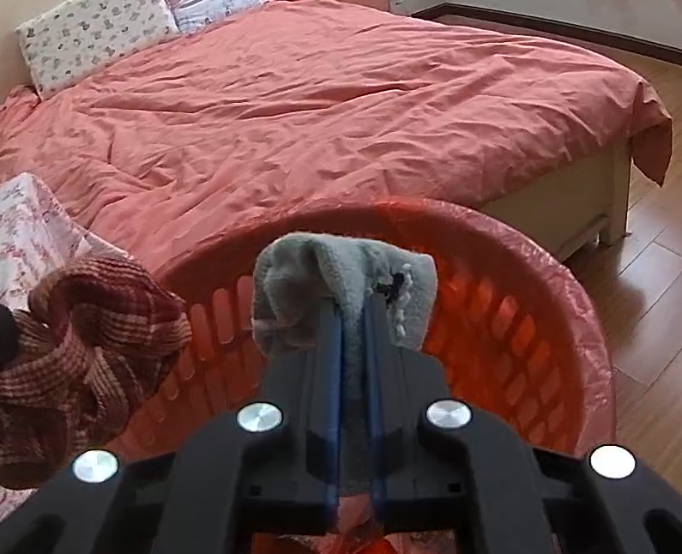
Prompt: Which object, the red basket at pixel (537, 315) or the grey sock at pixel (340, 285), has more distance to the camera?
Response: The red basket.

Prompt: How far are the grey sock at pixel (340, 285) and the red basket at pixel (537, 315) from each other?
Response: 169 millimeters.

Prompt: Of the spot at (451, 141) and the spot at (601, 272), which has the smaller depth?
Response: The spot at (451, 141).

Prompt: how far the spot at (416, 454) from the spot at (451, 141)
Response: 812 millimeters.

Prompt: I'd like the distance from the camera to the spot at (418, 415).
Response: 86 millimeters.

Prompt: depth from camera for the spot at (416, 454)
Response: 80 millimeters.

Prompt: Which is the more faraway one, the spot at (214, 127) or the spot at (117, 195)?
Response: The spot at (214, 127).

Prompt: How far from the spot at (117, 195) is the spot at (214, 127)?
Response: 323 millimeters.

